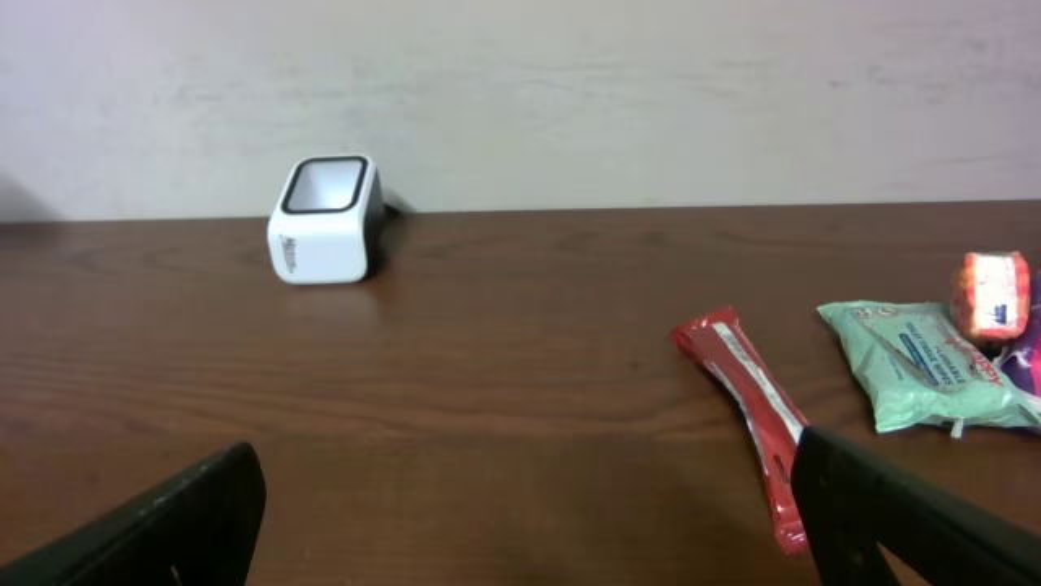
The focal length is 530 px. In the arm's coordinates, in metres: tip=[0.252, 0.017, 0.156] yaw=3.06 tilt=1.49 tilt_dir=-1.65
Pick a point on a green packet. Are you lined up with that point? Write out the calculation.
Green packet: at (911, 362)
Where the gripper would land if it went straight down: below the image
Gap right in the image ≈ 0.244 m
Gap up in the image ≈ 0.207 m
Image right, in the arm's axes = (cos(yaw), sin(yaw)) = (cos(3.06), sin(3.06)) = (-0.997, 0.082)
Image up, in the arm's axes = (-sin(yaw), cos(yaw)) = (-0.082, -0.997)
Move = gap right × image right + gap up × image up = 0.244 × (-0.997, 0.082) + 0.207 × (-0.082, -0.997) = (-0.260, -0.186) m
Target = tip + move = (0.252, 0.017) + (-0.260, -0.186) = (-0.008, -0.169) m
Distance to move = √((-0.260)² + (-0.186)²) = 0.320 m
Lined up (within 0.02 m)? 0.320 ≥ 0.02, so no
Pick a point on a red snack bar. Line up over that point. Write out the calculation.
Red snack bar: at (749, 414)
Where the gripper would land if it went straight down: below the image
Gap right in the image ≈ 0.125 m
Gap up in the image ≈ 0.165 m
Image right, in the arm's axes = (cos(yaw), sin(yaw)) = (cos(3.06), sin(3.06)) = (-0.997, 0.082)
Image up, in the arm's axes = (-sin(yaw), cos(yaw)) = (-0.082, -0.997)
Move = gap right × image right + gap up × image up = 0.125 × (-0.997, 0.082) + 0.165 × (-0.082, -0.997) = (-0.138, -0.154) m
Target = tip + move = (0.252, 0.017) + (-0.138, -0.154) = (0.114, -0.137) m
Distance to move = √((-0.138)² + (-0.154)²) = 0.207 m
Lined up already (within 0.02 m)? 0.207 ≥ 0.02, so no
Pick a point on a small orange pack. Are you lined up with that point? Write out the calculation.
Small orange pack: at (993, 293)
Where the gripper would land if it went straight down: below the image
Gap right in the image ≈ 0.292 m
Gap up in the image ≈ 0.222 m
Image right, in the arm's axes = (cos(yaw), sin(yaw)) = (cos(3.06), sin(3.06)) = (-0.997, 0.082)
Image up, in the arm's axes = (-sin(yaw), cos(yaw)) = (-0.082, -0.997)
Move = gap right × image right + gap up × image up = 0.292 × (-0.997, 0.082) + 0.222 × (-0.082, -0.997) = (-0.309, -0.197) m
Target = tip + move = (0.252, 0.017) + (-0.309, -0.197) = (-0.057, -0.180) m
Distance to move = √((-0.309)² + (-0.197)²) = 0.366 m
Lined up (within 0.02 m)? 0.366 ≥ 0.02, so no
